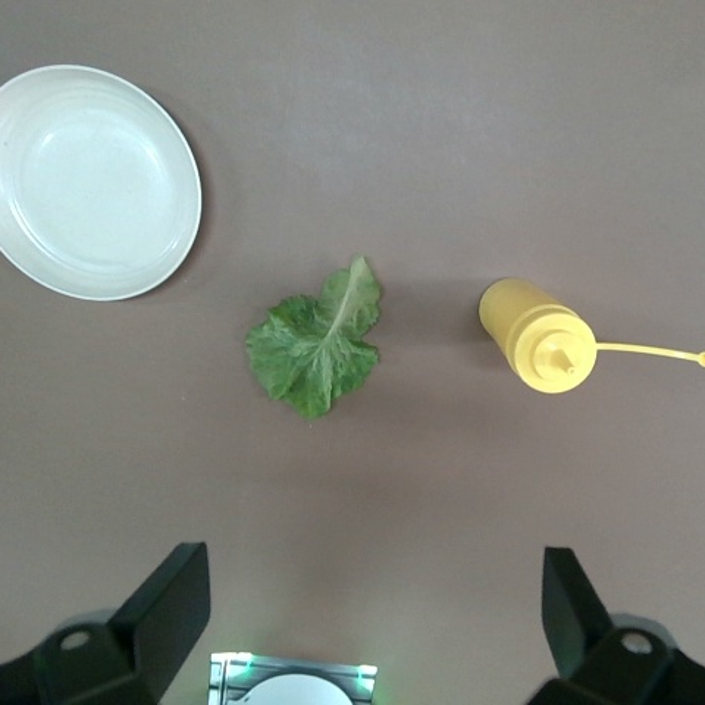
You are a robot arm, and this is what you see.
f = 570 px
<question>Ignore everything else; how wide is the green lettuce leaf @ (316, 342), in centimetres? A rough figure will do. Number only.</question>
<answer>14</answer>
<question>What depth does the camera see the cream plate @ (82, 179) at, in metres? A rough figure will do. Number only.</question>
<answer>0.51</answer>
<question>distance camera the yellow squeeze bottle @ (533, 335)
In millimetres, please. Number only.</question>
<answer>409</answer>
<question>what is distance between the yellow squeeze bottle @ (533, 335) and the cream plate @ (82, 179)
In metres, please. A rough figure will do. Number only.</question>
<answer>0.43</answer>
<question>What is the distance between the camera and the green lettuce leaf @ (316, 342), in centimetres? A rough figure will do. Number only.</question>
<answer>55</answer>
